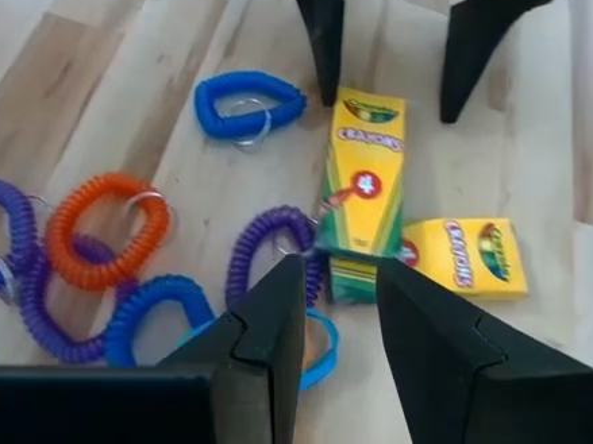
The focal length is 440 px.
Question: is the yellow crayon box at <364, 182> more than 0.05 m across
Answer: No.

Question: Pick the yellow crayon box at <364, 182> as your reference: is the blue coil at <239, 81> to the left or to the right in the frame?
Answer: left

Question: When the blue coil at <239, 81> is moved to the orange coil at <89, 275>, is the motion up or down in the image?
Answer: down

